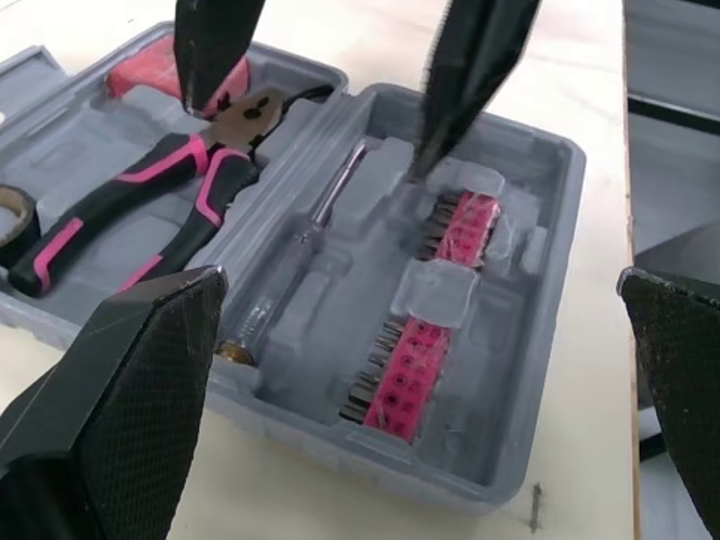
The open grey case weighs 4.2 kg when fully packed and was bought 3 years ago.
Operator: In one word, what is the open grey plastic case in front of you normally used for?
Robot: Storage
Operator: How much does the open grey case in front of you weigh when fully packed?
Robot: It weighs 4.2 kg when fully packed.
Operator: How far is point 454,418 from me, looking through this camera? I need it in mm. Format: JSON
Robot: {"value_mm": 195}
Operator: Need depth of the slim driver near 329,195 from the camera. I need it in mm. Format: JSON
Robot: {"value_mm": 254}
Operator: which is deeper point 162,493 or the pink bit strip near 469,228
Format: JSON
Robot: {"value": "pink bit strip near 469,228"}
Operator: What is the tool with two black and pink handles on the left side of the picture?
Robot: It is a pair of pliers.
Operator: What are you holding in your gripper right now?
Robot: You aren't holding anything; the gripper is empty.
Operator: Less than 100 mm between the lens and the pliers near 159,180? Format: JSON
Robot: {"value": false}
